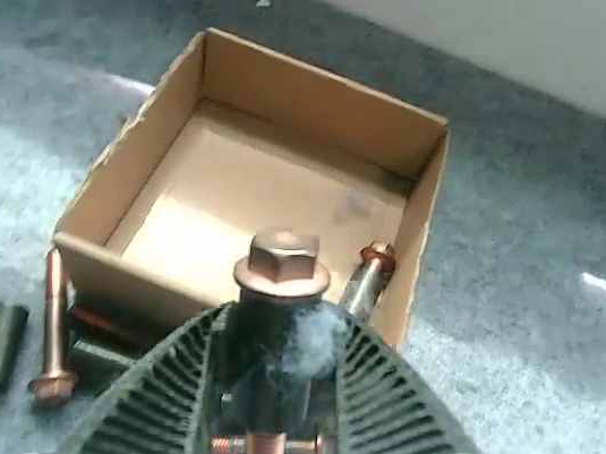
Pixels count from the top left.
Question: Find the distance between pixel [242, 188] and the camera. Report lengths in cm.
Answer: approximately 30.4 centimeters

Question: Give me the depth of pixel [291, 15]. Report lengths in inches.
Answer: approximately 15.8 inches

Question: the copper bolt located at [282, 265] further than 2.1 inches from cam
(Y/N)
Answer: Y

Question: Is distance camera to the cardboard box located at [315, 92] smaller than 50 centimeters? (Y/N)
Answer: Y

